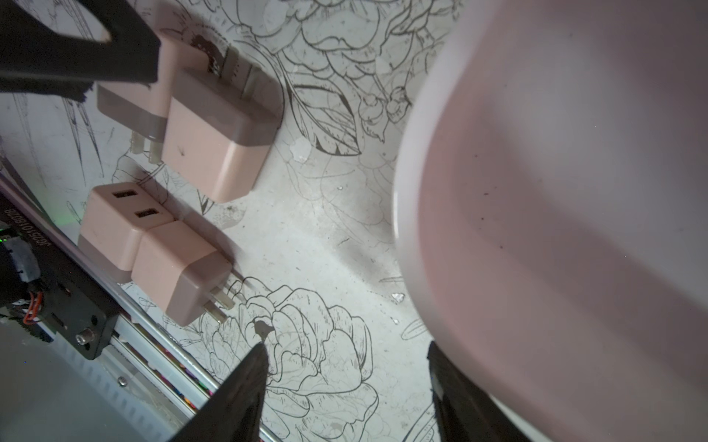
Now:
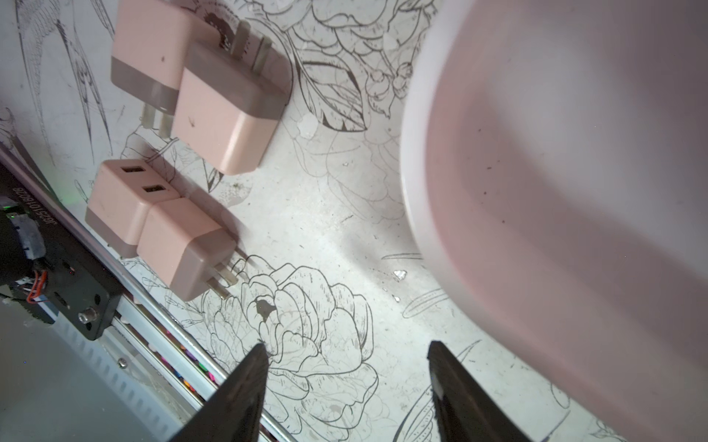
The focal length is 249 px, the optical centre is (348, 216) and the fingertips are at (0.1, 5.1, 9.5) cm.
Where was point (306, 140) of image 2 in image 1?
[299, 163]
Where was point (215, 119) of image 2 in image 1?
[205, 149]
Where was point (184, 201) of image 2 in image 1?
[177, 224]
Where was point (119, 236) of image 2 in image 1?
[112, 262]
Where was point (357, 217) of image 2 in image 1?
[353, 240]
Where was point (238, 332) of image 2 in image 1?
[237, 351]
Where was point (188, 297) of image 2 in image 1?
[185, 323]
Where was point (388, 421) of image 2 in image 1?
[389, 439]
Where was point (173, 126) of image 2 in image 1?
[163, 154]
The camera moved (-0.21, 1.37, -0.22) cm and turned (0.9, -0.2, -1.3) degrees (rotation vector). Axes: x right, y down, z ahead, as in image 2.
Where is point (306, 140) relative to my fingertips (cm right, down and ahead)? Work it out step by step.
Same point in image 1: (299, 163)
Lens distortion: small
Corrected for the turn = (299, 163) rotated by (-0.9, 0.2, 1.3) degrees = (301, 166)
Shift in y = 166 − 140 = 26 px
Pixels from centre = 166 − 216 = -50 px
Depth = (focal length × move down − pixels from centre × move ahead) ÷ shift = (249 × 1.37 − (-50) × (-0.22)) ÷ 26 = (341.13 − 11) ÷ 26 = 330.13 ÷ 26 = 12.7 cm
Right of the camera ≈ -2.2 cm
Down from the camera ≈ -3.6 cm
Offset = (right, down, depth) − fingertips = (-2.2, -3.6, 12.7) − (0.1, 5.1, 9.5) = (-2.3, -8.7, 3.2) cm
Would the fingertips close on that exact spot? no
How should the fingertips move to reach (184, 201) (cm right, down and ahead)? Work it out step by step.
Same point in image 1: (177, 224)
Lens distortion: small
Corrected for the turn = (177, 224) rotated by (-0.9, 0.2, 1.3) degrees = (178, 224)
Shift in y = 224 − 201 = 23 px
Pixels from centre = 224 − 216 = 8 px
Depth = (focal length × move down − pixels from centre × move ahead) ÷ shift = (249 × 1.37 − 8 × (-0.22)) ÷ 23 = (341.13 − (-1.76)) ÷ 23 = 342.89 ÷ 23 = 14.9 cm
Right of the camera = (x − centre x) × depth ÷ focal length = (184 − 348) × 14.9 ÷ 249 = -9.8 cm
Down from the camera = (y − centre y) × depth ÷ focal length = (201 − 216) × 14.9 ÷ 249 = -0.9 cm
Offset = (right, down, depth) − fingertips = (-9.8, -0.9, 14.9) − (0.1, 5.1, 9.5) = (-9.9, -6.0, 5.4) cm
Would the fingertips close on that exact spot? no
